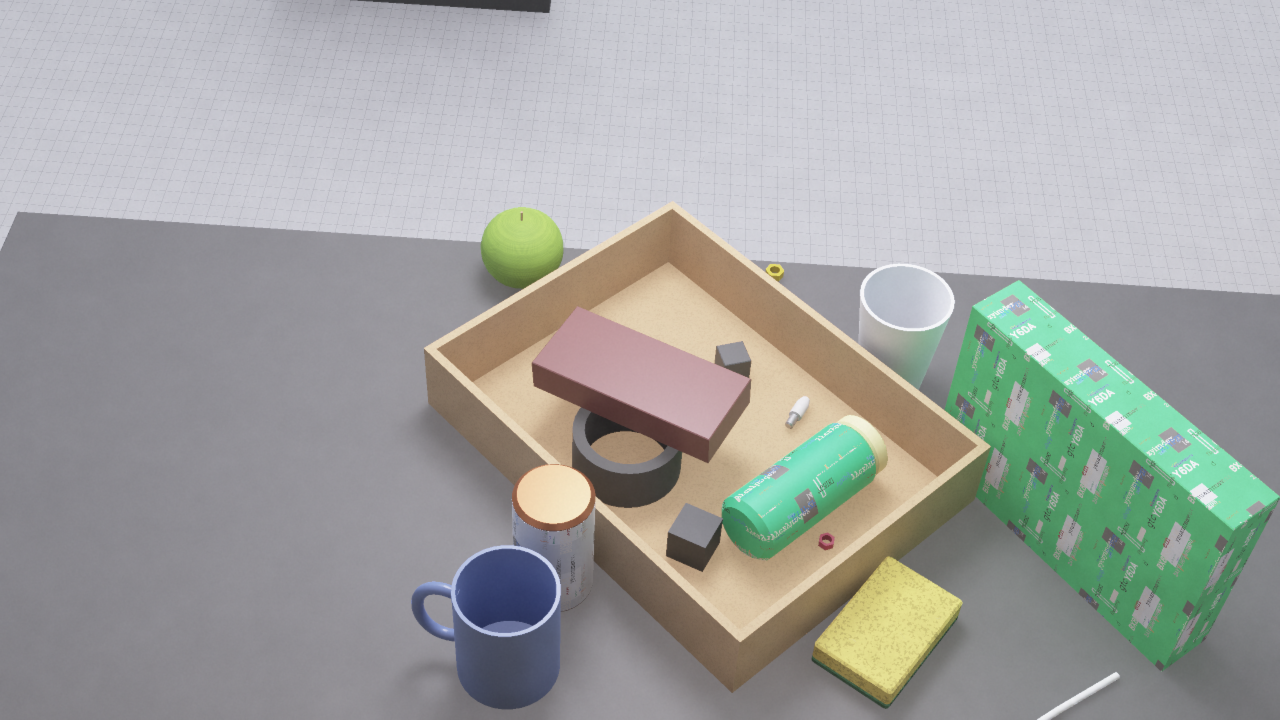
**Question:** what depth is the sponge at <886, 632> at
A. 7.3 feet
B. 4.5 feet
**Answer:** B. 4.5 feet

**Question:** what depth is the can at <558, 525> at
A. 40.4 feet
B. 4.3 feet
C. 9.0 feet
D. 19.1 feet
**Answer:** B. 4.3 feet

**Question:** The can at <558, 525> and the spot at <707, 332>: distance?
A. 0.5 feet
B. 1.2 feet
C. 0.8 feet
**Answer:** B. 1.2 feet

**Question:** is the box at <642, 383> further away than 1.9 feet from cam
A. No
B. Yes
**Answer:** B. Yes

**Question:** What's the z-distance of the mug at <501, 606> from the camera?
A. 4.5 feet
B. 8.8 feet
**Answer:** A. 4.5 feet

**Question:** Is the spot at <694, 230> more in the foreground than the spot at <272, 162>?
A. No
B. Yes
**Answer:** B. Yes

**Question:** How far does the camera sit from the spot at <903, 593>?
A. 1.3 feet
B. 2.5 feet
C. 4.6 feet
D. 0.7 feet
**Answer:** C. 4.6 feet

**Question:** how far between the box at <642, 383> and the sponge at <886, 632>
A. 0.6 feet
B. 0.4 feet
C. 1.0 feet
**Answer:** C. 1.0 feet

